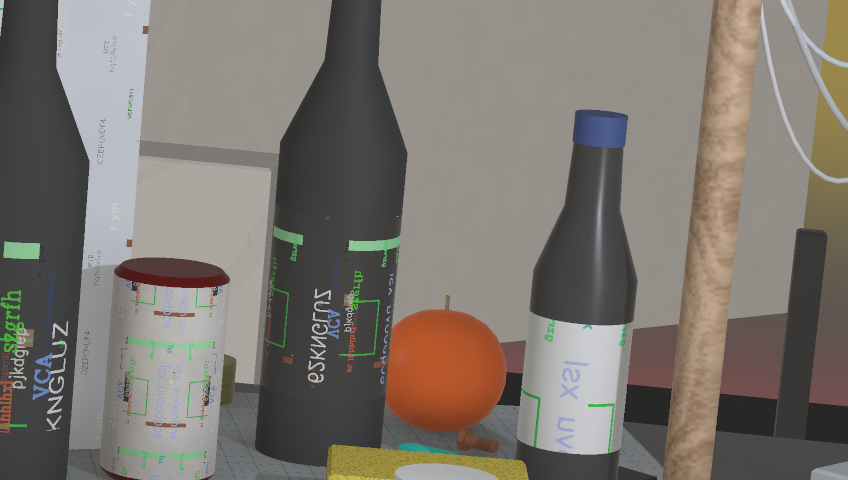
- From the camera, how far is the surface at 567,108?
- about 6.7 m
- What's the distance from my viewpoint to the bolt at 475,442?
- about 2.0 m
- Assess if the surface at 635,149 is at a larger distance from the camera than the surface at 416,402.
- yes
